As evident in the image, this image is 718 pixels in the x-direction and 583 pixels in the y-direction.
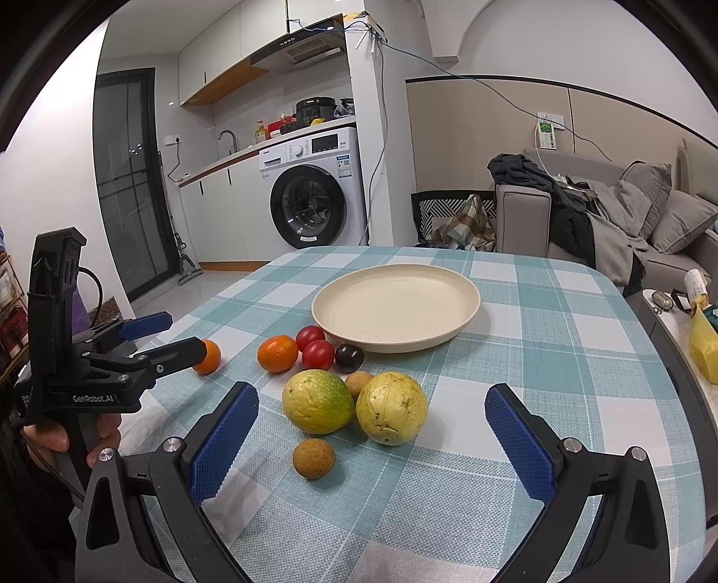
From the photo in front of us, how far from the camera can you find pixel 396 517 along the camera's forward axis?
0.407ft

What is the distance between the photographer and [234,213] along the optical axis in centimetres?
155.8

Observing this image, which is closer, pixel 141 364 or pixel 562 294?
pixel 141 364

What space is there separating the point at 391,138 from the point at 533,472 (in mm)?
1377

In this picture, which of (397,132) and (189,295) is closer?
(397,132)

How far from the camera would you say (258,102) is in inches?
60.38

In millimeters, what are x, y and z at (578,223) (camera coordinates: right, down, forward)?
(717, -303, 723)

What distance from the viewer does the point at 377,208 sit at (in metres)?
1.226

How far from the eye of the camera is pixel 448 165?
1.400 m

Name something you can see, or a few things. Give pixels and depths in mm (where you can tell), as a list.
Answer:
- checked tablecloth [516,323]: 277 mm
- empty plate [467,310]

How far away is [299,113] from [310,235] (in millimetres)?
807

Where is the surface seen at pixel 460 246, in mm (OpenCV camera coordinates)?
(489, -348, 1433)

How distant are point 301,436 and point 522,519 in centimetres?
16.2

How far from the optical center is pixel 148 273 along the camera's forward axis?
165.4 centimetres

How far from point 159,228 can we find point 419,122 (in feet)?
6.838

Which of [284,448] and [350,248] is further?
[350,248]

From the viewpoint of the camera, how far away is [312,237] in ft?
4.322

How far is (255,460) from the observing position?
0.165 metres
